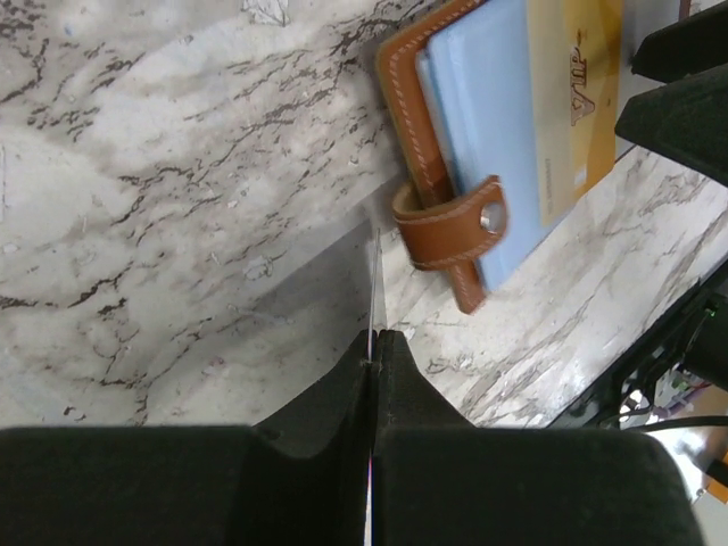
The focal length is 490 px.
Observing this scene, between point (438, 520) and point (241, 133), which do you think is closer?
point (438, 520)

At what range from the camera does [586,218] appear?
234 mm

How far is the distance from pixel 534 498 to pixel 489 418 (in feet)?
0.810

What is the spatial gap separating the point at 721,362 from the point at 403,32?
35.1cm

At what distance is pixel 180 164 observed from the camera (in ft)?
0.408

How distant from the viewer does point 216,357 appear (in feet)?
0.499

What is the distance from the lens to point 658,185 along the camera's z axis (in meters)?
0.260

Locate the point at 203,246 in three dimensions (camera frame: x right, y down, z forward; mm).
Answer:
(-43, -7, 136)

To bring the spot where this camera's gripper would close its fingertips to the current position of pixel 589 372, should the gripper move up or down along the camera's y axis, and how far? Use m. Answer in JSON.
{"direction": "down", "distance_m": 0.045}

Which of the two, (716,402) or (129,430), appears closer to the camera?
(129,430)

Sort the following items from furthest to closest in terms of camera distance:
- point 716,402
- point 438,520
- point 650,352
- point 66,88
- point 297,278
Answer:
point 716,402
point 650,352
point 297,278
point 66,88
point 438,520

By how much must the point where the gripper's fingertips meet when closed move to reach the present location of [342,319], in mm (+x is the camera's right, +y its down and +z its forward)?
(-11, -4, 25)

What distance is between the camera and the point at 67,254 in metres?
0.119

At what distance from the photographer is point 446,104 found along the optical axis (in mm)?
137

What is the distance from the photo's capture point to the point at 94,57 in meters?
0.107

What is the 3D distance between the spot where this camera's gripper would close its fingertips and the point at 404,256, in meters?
0.040

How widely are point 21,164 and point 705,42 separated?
218 millimetres

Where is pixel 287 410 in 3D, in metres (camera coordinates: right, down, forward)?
(-0.013, 0.024, 0.087)

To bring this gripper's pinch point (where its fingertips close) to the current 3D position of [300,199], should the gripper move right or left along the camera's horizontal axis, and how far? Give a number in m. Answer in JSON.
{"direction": "left", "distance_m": 0.022}

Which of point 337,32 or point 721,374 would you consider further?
point 721,374

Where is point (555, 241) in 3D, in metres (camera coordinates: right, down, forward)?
(0.091, -0.015, 0.227)

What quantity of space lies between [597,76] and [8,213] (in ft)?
0.613

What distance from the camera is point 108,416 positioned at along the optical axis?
141 mm

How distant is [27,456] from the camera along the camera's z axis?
34 millimetres

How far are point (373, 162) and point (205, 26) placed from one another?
5.9 cm

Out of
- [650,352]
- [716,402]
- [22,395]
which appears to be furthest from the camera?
[716,402]

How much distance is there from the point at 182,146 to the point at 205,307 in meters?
0.046
